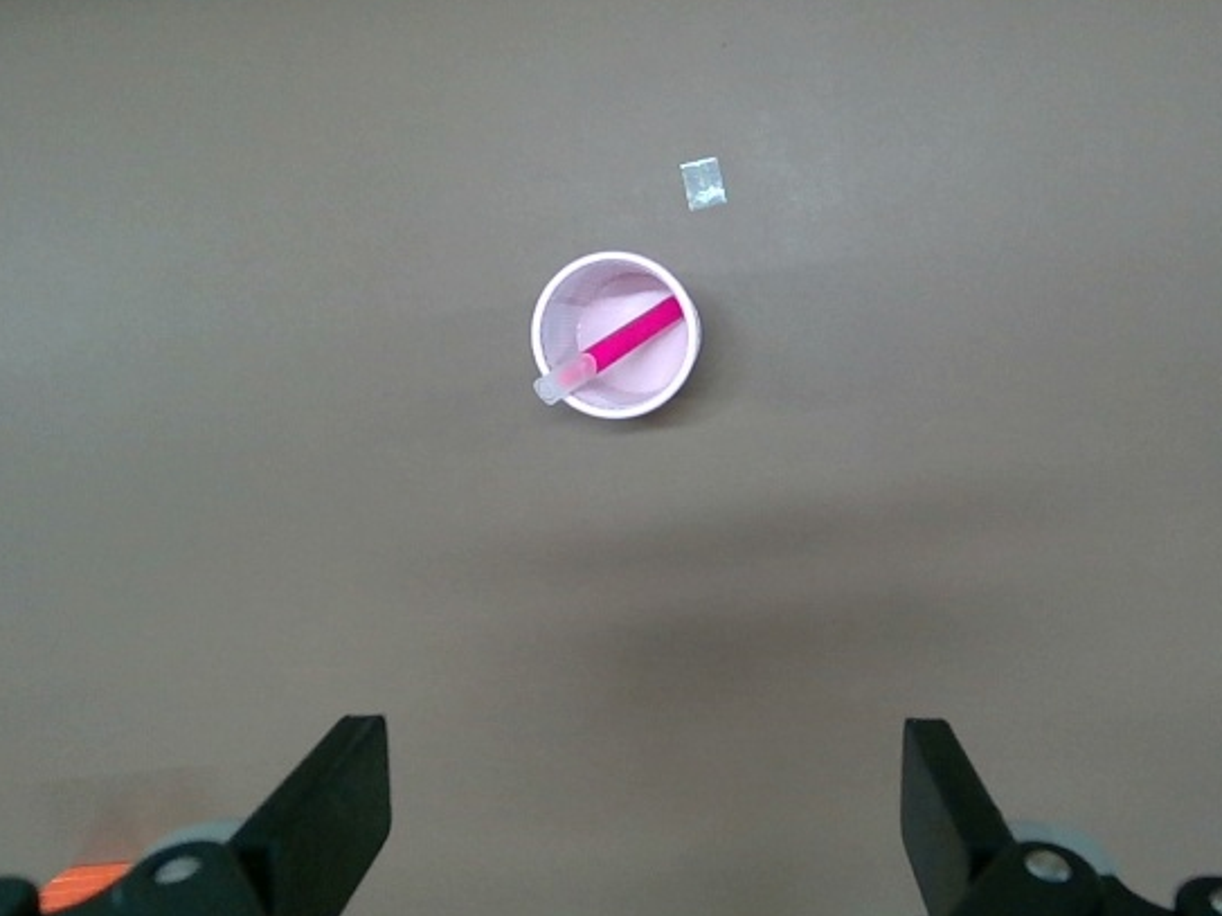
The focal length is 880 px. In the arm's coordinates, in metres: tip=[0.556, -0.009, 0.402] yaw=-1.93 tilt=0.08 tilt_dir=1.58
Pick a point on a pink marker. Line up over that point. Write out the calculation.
Pink marker: at (604, 347)
Going straight down, the gripper lands at: (734, 430)
Error right in the picture ≈ -0.069 m
Error up in the picture ≈ 0.058 m
Picture right, in the arm's axes = (cos(yaw), sin(yaw)) = (cos(-1.93), sin(-1.93)) = (-0.352, -0.936)
Picture up, in the arm's axes = (-sin(yaw), cos(yaw)) = (0.936, -0.352)
Move = error right · picture right + error up · picture up = -0.069 · (-0.352, -0.936) + 0.058 · (0.936, -0.352) = (0.079, 0.044) m
Target = tip + move = (0.556, -0.009) + (0.079, 0.044) = (0.635, 0.035) m
Distance to move = √(0.079² + 0.044²) = 0.090 m
Lined up to begin with (within 0.02 m)? 0.090 ≥ 0.02, so no
